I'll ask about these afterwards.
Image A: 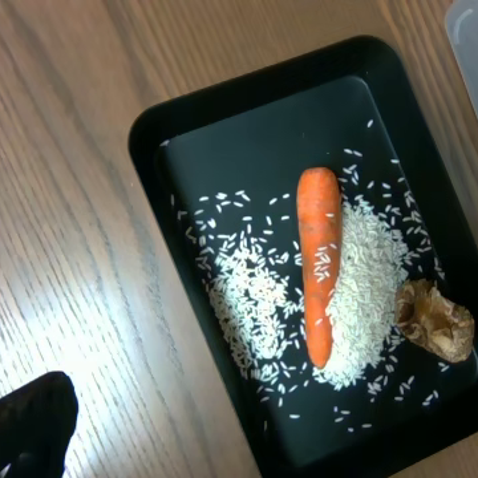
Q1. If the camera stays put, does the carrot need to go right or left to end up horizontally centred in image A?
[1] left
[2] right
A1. [1]

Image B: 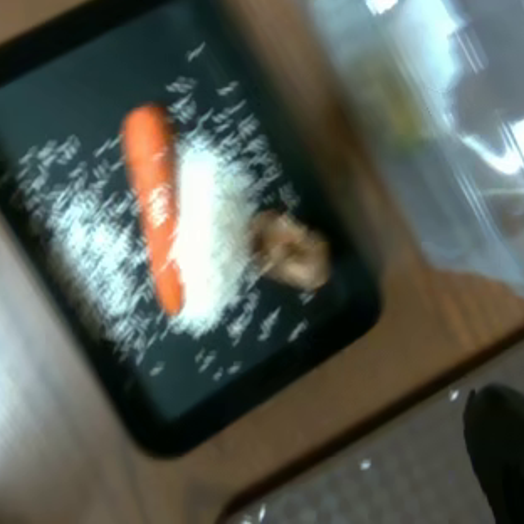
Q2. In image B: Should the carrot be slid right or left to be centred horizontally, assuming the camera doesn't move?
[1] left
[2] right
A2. [2]

